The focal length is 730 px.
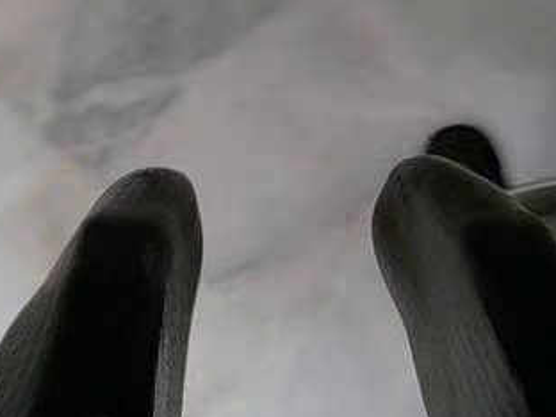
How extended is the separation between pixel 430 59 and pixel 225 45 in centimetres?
18.0

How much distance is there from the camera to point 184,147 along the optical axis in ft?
2.15

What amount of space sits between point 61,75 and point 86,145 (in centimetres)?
7.0

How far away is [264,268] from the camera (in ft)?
2.15

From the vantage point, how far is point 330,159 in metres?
0.64

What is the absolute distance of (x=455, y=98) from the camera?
24.54 inches

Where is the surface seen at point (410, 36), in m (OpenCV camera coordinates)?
(0.115, -0.149, 0.622)

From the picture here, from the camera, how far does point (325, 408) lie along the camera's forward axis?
663mm

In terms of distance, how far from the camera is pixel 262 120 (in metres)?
0.64

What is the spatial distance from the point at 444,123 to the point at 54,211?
366mm

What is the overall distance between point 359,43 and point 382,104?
0.186 ft

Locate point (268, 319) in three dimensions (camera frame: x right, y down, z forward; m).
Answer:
(-0.009, 0.099, 0.660)

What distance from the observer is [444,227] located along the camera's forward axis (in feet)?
0.26

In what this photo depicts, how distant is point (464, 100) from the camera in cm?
62.3

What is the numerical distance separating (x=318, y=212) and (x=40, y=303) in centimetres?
58.0

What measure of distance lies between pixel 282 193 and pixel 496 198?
56.4 cm

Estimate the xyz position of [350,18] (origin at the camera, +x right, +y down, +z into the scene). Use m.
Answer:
(0.064, -0.166, 0.626)

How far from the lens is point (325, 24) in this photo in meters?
0.63
